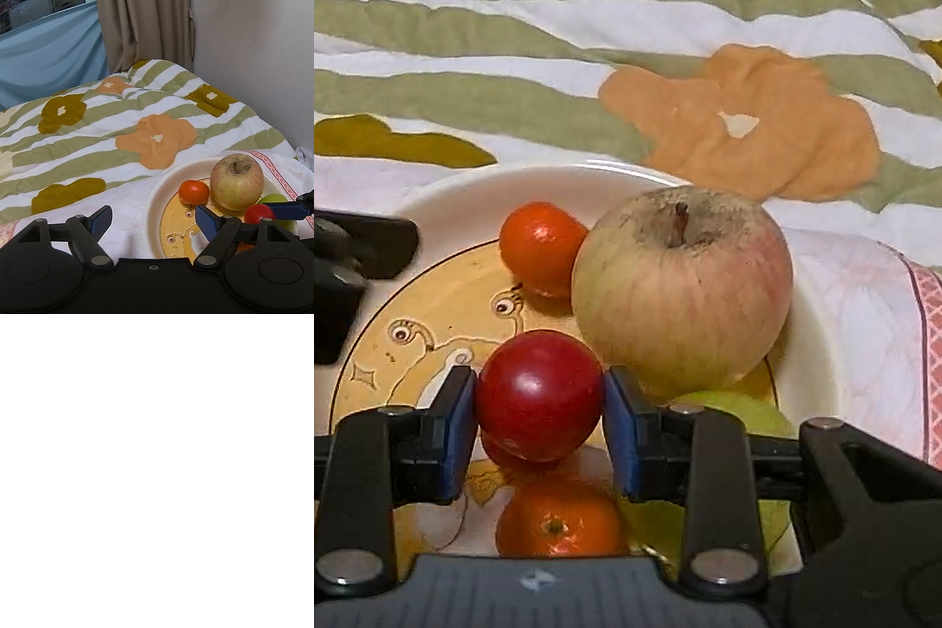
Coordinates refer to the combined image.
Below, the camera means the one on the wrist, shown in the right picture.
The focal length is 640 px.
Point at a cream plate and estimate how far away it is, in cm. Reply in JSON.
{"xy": [432, 205], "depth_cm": 25.7}
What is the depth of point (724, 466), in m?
0.079
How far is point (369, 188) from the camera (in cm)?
31.2
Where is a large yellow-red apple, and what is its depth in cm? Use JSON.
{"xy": [684, 287], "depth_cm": 17.9}
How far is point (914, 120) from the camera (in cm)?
55.0
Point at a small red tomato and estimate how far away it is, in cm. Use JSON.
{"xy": [539, 390], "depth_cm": 13.0}
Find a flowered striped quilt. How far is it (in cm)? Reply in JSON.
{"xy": [612, 4], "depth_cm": 69.7}
